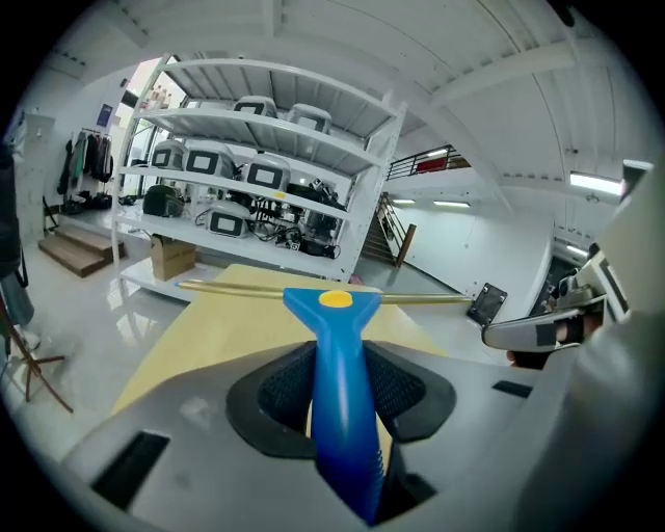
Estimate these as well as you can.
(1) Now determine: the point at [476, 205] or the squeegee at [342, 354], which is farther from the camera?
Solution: point at [476, 205]
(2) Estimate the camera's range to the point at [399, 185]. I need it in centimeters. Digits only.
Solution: 494.9
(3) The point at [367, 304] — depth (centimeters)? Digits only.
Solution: 11.9
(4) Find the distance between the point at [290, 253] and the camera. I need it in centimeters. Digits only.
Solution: 120.1
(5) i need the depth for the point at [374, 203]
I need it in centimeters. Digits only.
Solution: 102.8
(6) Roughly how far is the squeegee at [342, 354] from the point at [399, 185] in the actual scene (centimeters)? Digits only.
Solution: 606.6
